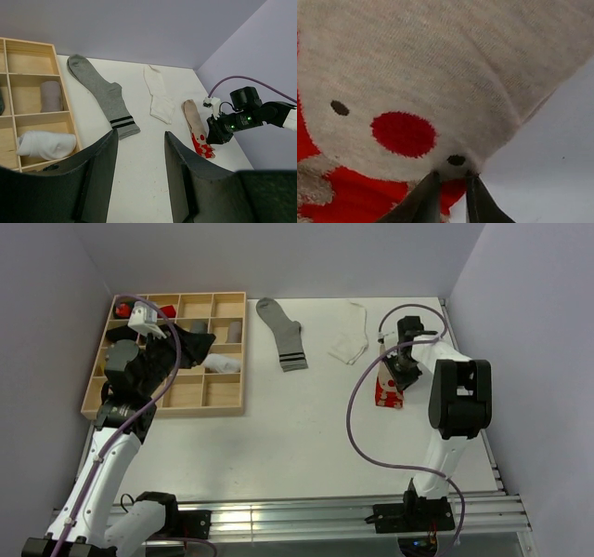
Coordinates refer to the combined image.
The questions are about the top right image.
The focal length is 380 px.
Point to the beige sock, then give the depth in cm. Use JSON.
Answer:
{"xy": [467, 19], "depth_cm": 10.6}

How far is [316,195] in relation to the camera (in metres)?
0.140

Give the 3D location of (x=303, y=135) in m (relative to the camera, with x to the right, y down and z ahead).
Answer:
(-0.047, 0.008, 0.130)

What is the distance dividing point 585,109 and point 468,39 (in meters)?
0.061

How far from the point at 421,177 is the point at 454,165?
0.55 inches

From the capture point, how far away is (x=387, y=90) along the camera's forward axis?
0.116m

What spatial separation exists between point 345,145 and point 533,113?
0.219 ft

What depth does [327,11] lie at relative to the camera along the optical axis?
10.2cm

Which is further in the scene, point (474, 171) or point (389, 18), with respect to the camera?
point (474, 171)

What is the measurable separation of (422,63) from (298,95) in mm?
41

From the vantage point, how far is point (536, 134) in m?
0.148

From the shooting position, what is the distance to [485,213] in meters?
0.100

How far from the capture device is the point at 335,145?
0.131 meters

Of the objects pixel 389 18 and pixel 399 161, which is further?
pixel 399 161

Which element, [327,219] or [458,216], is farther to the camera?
[458,216]

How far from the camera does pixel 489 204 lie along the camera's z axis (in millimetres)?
107

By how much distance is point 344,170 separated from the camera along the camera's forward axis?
0.139 meters

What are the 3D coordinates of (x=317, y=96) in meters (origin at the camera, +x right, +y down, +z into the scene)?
(-0.039, -0.004, 0.119)
